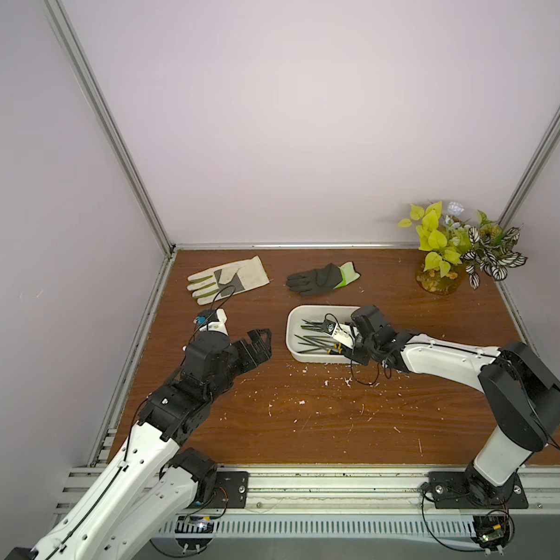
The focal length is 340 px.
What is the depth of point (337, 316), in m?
0.81
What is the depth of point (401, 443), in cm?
82.0
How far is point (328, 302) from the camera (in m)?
1.09
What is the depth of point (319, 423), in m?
0.85
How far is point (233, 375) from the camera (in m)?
0.63
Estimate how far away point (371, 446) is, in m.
0.82
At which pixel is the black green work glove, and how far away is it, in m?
(322, 280), 1.127 m
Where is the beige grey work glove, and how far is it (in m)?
(208, 285), 1.125 m
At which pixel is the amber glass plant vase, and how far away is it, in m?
(430, 280), 1.097 m
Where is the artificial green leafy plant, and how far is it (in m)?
(442, 248), 0.945 m
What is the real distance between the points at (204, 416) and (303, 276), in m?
0.65
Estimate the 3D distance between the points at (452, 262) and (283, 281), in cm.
52.0
